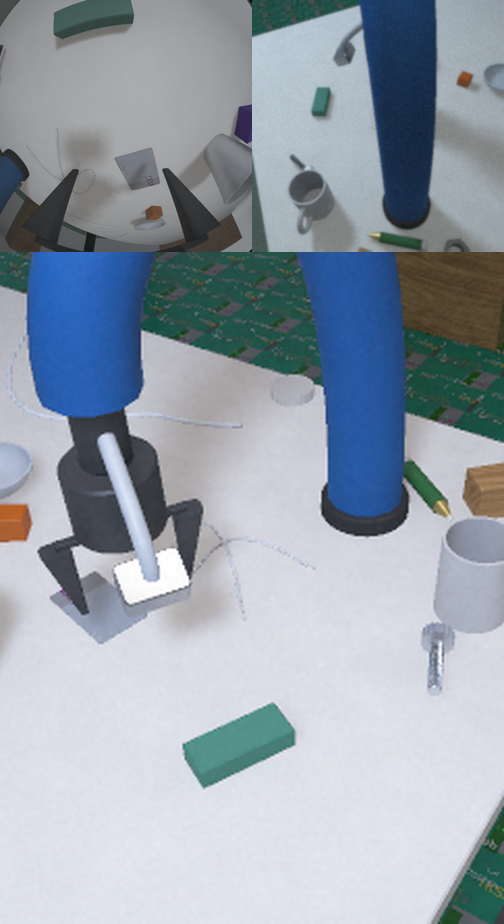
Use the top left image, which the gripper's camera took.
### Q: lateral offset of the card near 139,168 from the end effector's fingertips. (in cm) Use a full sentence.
The lateral offset of the card near 139,168 from the gripper fingertips is 2.8 centimetres to the right.

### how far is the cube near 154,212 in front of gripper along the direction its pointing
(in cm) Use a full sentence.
Along the gripper's pointing direction, the cube near 154,212 lies ahead of the fingertips by 2.2 centimetres.

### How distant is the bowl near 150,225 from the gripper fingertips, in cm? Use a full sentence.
From the fingertips, the distance to the bowl near 150,225 comes to 33.0 centimetres.

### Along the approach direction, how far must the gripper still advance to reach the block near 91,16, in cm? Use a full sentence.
For the fingertips to be even with the block near 91,16, the arm must advance 2.0 centimetres.

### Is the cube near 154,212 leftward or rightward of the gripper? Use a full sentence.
Aligning the TCP with the cube near 154,212 requires a shift to the right.

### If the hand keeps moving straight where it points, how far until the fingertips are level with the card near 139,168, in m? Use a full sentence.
The fingertips would come level with the card near 139,168 after a forward move of 0.042 metres.

